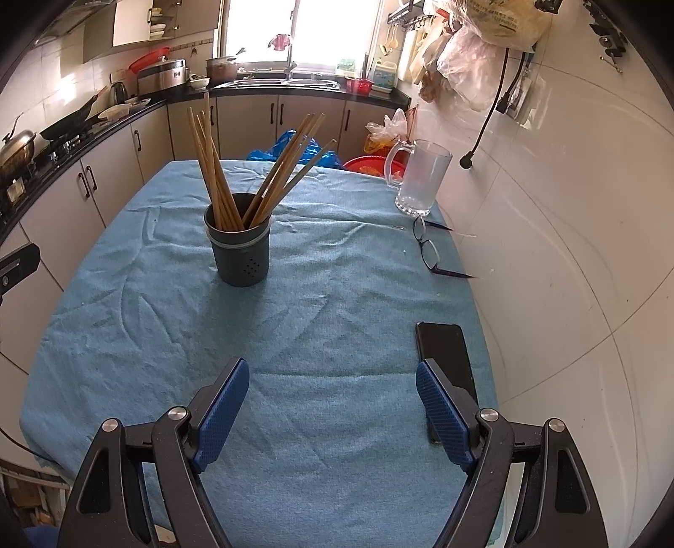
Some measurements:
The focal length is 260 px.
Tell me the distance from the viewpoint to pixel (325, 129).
125.1 cm
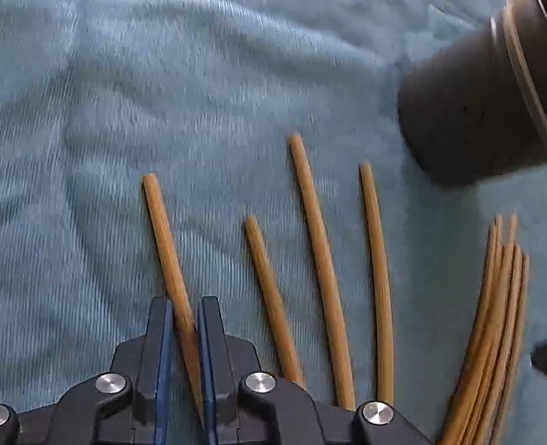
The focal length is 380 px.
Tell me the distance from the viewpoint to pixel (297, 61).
16.5 cm
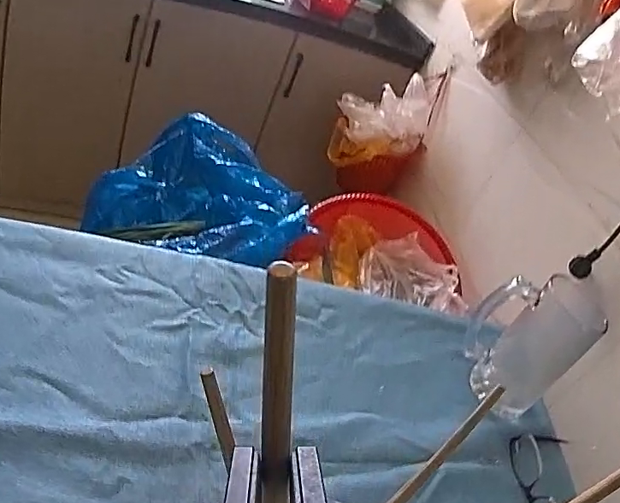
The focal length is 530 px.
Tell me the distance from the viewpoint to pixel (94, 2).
110.9 cm
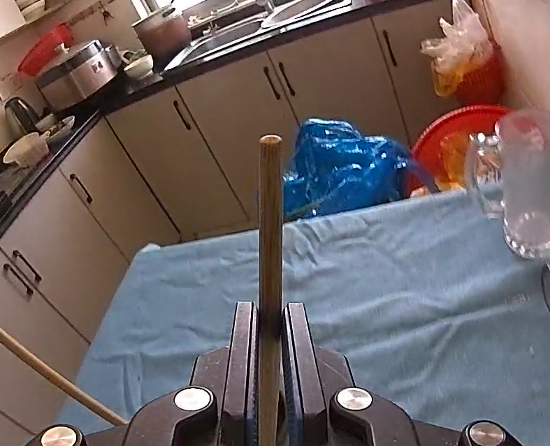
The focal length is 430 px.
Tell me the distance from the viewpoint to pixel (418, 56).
128.3 cm
